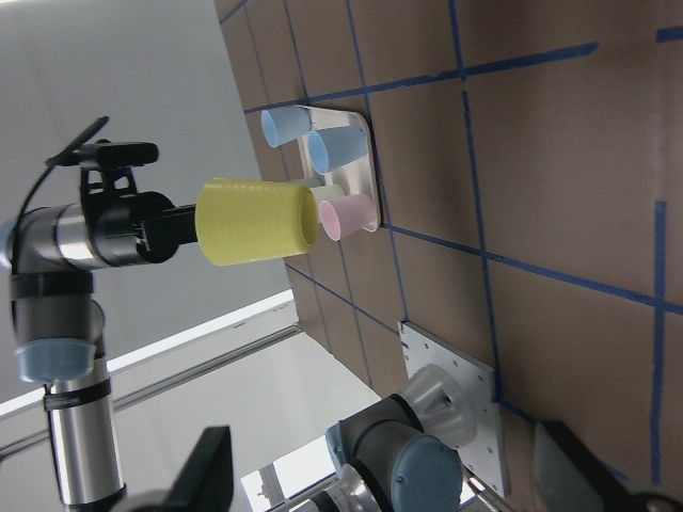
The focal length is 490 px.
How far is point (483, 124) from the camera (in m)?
0.588
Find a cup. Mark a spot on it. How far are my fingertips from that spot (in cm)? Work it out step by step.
Where the fingertips would meet: pixel (381, 438), depth ≈ 16.0 cm
Cup: pixel (335, 148), depth ≈ 81.9 cm
Ahead = object depth - fingertip depth = 81.9 - 16.0 = 65.9 cm
Right of the fingertips ≈ -3.1 cm
Down from the fingertips ≈ -23.3 cm
Distance = √(ahead² + right² + down²) = √(65.9² + (-3.1)² + (-23.3)²) = 70.0 cm
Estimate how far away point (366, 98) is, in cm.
80.4
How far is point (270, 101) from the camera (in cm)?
120.3
